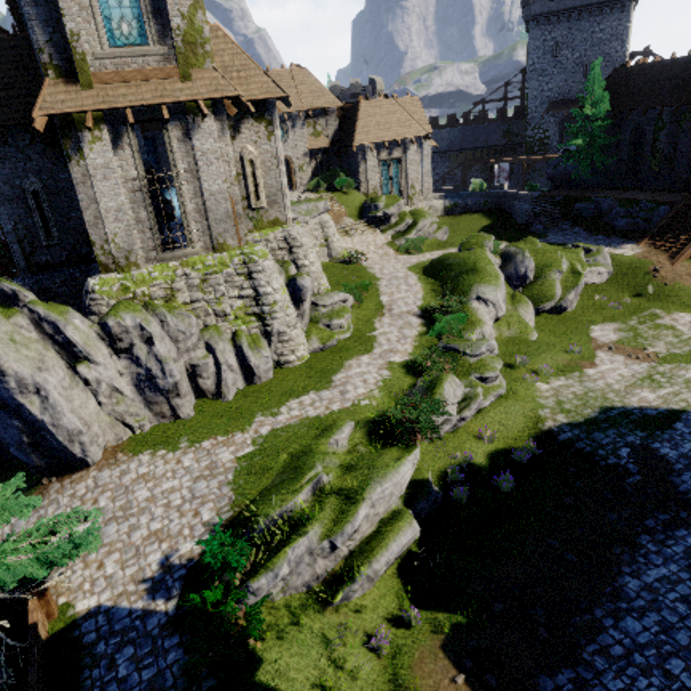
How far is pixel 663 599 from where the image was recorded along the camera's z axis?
13164mm

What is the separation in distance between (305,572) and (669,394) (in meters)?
16.8

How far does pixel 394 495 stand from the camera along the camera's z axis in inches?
598

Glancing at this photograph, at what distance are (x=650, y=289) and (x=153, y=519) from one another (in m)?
29.3

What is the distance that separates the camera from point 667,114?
40.4 metres

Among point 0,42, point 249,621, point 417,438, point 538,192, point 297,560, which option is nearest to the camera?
point 249,621

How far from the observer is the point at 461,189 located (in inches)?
2196

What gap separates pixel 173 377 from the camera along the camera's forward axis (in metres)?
18.1

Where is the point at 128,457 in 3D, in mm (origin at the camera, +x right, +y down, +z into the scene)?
(-7587, 3897, 17302)

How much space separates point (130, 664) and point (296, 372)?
481 inches

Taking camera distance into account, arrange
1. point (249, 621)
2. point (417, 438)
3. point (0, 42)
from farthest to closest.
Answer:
1. point (0, 42)
2. point (417, 438)
3. point (249, 621)

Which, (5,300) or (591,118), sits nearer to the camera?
(5,300)

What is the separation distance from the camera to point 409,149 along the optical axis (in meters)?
43.2

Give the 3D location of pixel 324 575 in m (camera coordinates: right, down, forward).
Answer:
(-0.57, 5.98, 13.17)

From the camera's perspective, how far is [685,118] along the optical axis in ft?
129

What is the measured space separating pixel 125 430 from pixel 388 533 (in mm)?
10276

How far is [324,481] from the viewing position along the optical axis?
14525 mm

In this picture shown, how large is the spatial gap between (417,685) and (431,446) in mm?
8026

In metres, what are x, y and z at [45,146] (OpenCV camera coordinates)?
(-11.79, -7.80, 19.47)

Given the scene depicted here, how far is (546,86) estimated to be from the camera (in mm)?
59485

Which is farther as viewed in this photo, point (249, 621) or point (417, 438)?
point (417, 438)

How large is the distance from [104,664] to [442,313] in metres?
19.0

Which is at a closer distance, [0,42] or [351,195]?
[0,42]
